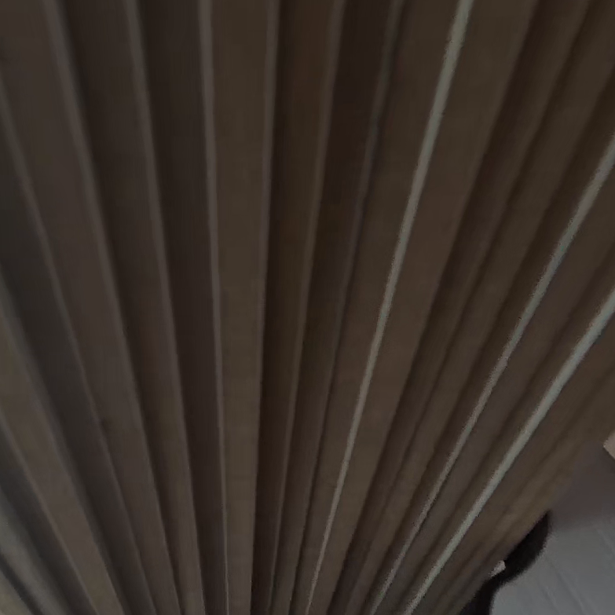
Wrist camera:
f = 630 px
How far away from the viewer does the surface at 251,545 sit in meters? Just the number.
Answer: 0.066
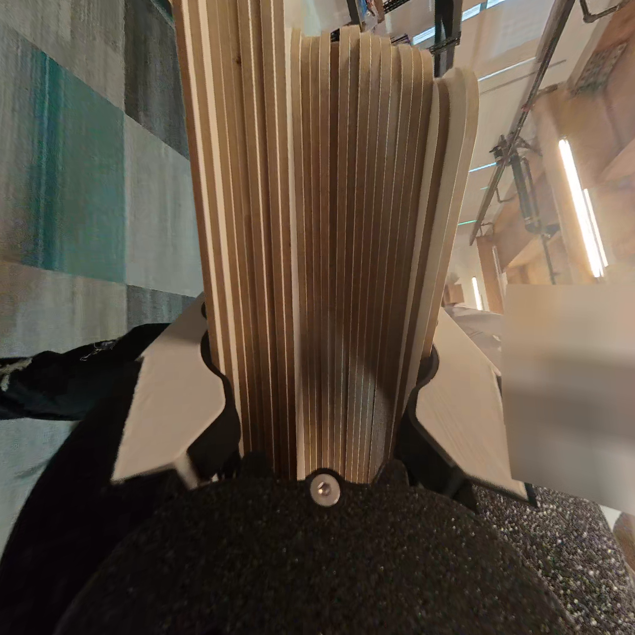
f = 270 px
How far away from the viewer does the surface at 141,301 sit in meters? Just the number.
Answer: 1.303
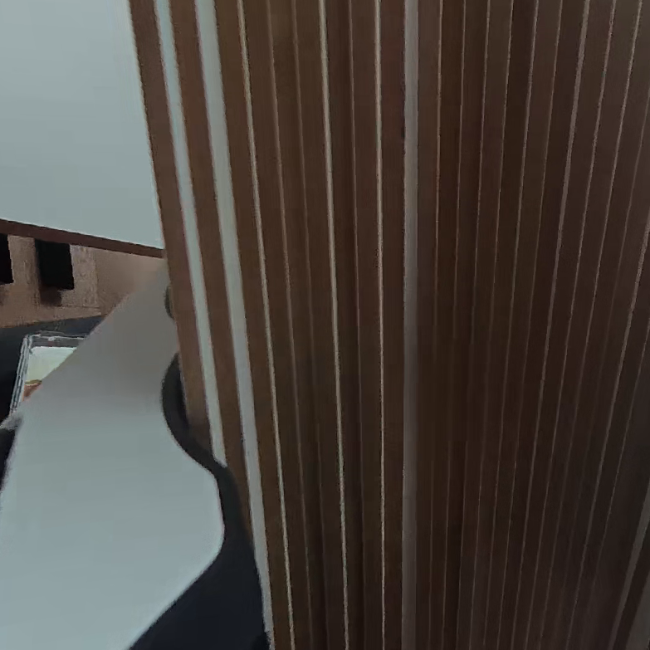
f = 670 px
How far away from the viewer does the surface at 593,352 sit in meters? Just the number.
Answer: 0.086
